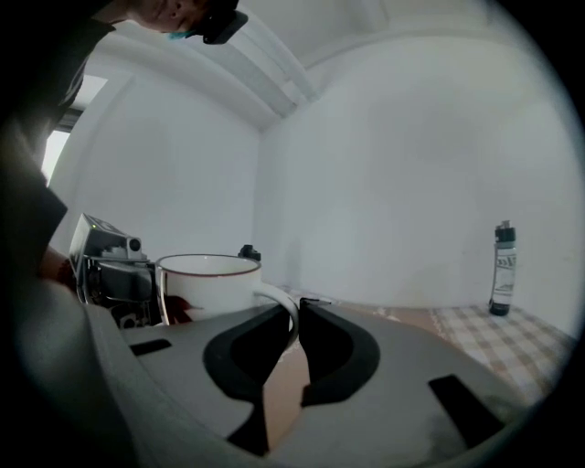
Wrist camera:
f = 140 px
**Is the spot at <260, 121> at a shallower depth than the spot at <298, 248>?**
Nope

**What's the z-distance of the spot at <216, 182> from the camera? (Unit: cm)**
67.8

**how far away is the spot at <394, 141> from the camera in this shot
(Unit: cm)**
41.7

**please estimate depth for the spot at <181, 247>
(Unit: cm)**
52.6

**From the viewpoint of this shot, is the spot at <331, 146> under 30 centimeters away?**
Nope

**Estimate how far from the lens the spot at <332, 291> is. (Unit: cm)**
52.7

